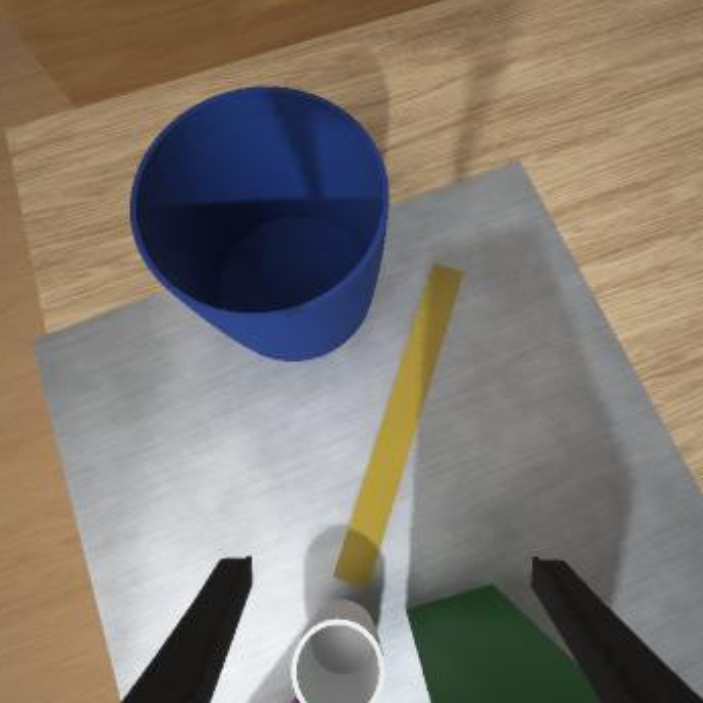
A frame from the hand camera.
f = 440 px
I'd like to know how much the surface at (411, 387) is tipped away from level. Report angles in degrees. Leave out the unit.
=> 0
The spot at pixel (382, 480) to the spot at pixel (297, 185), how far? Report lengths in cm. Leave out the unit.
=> 20.7
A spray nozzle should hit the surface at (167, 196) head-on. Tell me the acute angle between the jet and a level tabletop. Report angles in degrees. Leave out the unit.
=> 1
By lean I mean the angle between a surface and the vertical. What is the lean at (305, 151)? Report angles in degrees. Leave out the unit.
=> 2
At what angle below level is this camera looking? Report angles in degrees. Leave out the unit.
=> 76
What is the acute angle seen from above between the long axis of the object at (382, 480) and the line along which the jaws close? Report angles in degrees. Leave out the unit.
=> 72
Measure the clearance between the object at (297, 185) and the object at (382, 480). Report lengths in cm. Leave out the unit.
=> 3.4
